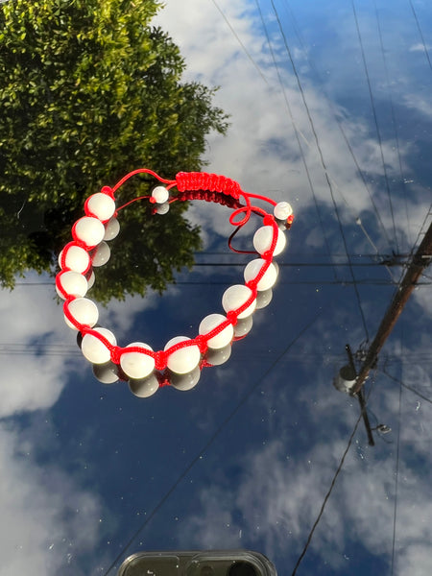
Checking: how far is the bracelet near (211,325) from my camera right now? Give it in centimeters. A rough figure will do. 21 centimeters.
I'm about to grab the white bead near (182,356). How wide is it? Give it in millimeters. Approximately 10 millimeters.
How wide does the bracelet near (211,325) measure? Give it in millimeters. Around 70 millimeters across.
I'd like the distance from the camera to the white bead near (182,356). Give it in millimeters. Somewhere near 206 millimeters.
